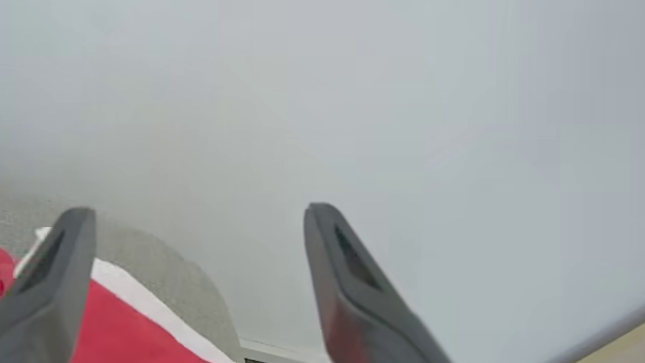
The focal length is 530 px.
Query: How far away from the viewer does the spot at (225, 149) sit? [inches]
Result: 18.9
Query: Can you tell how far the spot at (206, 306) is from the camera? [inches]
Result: 14.3
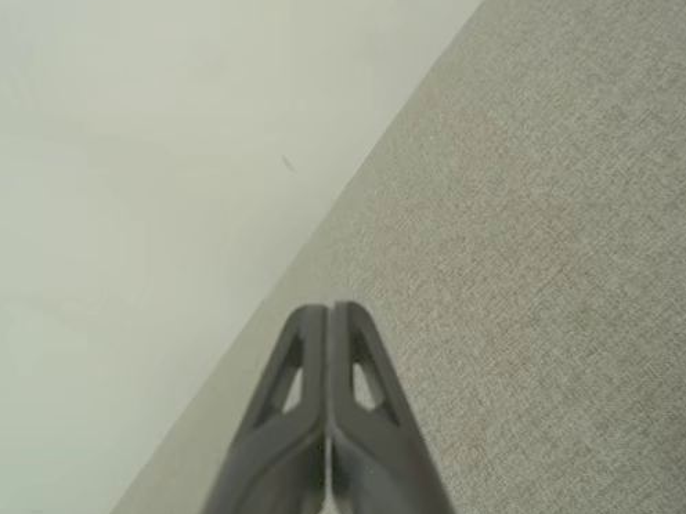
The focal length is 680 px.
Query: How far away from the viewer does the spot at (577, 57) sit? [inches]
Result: 12.9
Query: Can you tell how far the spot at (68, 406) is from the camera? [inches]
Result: 29.5
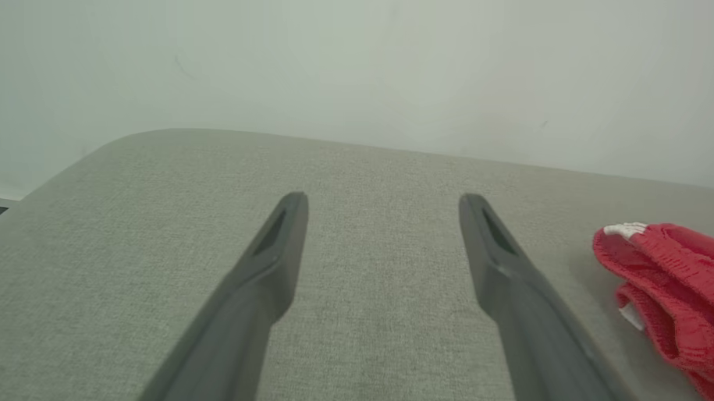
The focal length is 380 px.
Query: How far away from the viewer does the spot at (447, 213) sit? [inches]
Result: 12.8
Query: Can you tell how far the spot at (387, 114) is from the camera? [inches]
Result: 24.0
